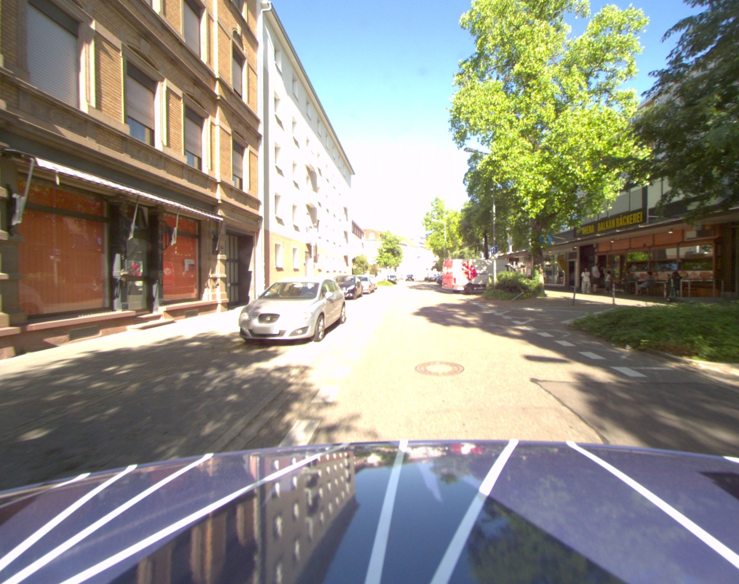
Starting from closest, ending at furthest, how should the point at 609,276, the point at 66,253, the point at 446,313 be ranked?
the point at 66,253, the point at 446,313, the point at 609,276

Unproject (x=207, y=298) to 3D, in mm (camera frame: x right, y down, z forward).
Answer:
(-5903, 211, 12909)

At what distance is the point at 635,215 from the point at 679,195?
1107 centimetres

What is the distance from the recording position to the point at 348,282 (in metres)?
19.7

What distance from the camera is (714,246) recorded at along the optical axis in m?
12.6

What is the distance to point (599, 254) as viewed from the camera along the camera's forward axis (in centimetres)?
2110

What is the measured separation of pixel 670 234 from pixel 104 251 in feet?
76.9

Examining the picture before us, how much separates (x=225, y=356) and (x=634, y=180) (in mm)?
11024

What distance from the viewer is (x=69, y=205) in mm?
8426

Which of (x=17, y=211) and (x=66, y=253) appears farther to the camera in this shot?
(x=66, y=253)

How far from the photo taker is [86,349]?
26.3ft

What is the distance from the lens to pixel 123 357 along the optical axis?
714 centimetres

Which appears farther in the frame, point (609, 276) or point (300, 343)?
point (609, 276)

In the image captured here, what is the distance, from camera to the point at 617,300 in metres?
15.0

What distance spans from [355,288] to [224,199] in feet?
27.2

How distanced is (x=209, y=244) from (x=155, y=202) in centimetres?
372

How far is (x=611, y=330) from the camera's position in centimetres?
689

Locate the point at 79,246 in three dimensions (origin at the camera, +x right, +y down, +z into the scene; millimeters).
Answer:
(-6920, -1135, 8692)

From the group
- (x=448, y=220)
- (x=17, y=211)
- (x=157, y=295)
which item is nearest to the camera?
(x=17, y=211)

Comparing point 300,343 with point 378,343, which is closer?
point 300,343

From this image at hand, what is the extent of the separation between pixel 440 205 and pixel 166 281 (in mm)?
44926

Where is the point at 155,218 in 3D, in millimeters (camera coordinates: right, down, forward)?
(-6307, -2229, 10453)

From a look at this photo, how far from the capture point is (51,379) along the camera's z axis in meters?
5.84
